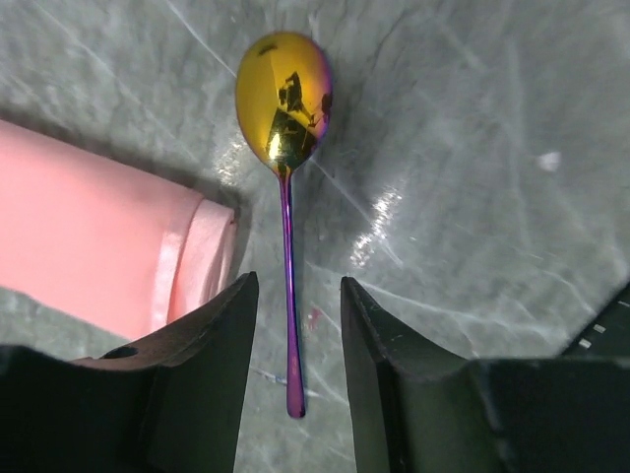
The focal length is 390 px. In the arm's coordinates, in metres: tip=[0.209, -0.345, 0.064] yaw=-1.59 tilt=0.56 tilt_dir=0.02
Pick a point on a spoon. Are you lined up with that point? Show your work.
Spoon: pixel (283, 99)
Spot straight below the gripper: (305, 245)
Error right in the image ≈ -0.006 m
Error up in the image ≈ 0.068 m
Image right, in the arm's axes = (cos(yaw), sin(yaw)) = (cos(-1.59), sin(-1.59)) = (-0.019, -1.000)
Image up, in the arm's axes = (-sin(yaw), cos(yaw)) = (1.000, -0.019)
Move = error right × image right + error up × image up = -0.006 × (-0.019, -1.000) + 0.068 × (1.000, -0.019) = (0.068, 0.005) m
New position = tip + move = (0.209, -0.345) + (0.068, 0.005) = (0.277, -0.340) m
Length of the move = √(0.068² + 0.005²) = 0.068 m
Lined up (within 0.02 m)? 0.068 ≥ 0.02, so no
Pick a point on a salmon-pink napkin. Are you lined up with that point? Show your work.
Salmon-pink napkin: pixel (98, 256)
Spot straight below the gripper: (305, 245)
Error right in the image ≈ -0.092 m
Error up in the image ≈ 0.001 m
Image right, in the arm's axes = (cos(yaw), sin(yaw)) = (cos(-1.59), sin(-1.59)) = (-0.019, -1.000)
Image up, in the arm's axes = (-sin(yaw), cos(yaw)) = (1.000, -0.019)
Move = error right × image right + error up × image up = -0.092 × (-0.019, -1.000) + 0.001 × (1.000, -0.019) = (0.003, 0.092) m
New position = tip + move = (0.209, -0.345) + (0.003, 0.092) = (0.212, -0.253) m
Length of the move = √(0.003² + 0.092²) = 0.092 m
Lined up (within 0.02 m)? 0.092 ≥ 0.02, so no
